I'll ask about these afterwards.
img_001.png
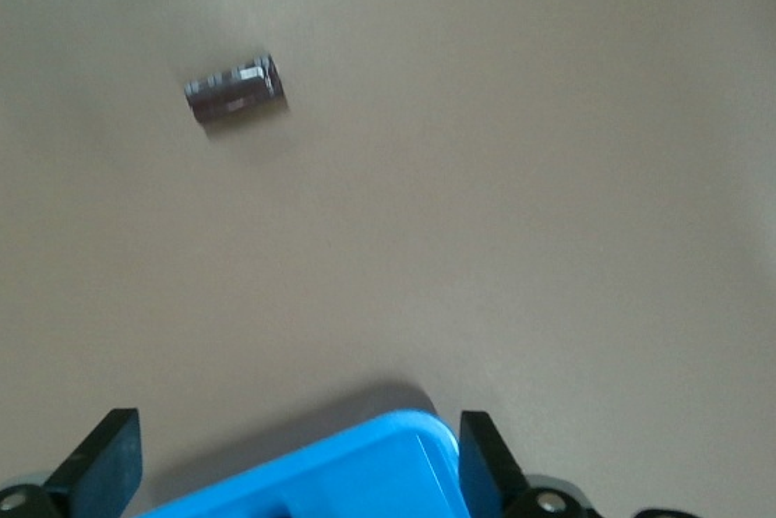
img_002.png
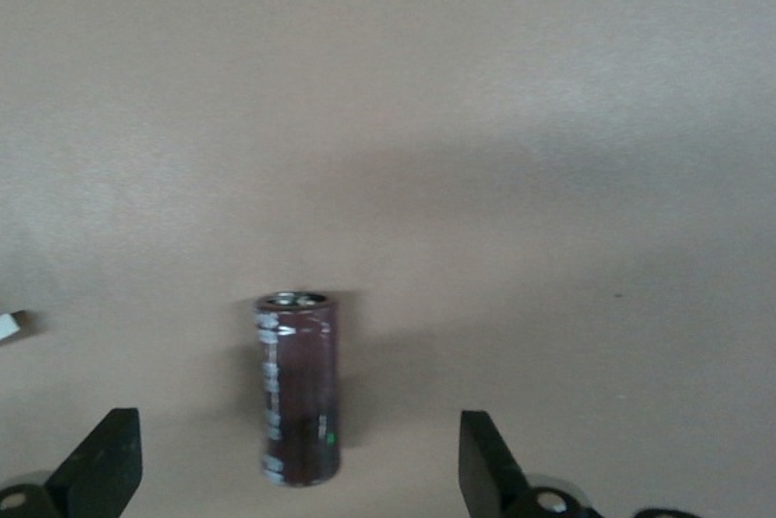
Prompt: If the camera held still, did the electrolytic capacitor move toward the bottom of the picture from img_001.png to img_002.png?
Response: Yes

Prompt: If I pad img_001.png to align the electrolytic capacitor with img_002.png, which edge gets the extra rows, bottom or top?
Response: Top

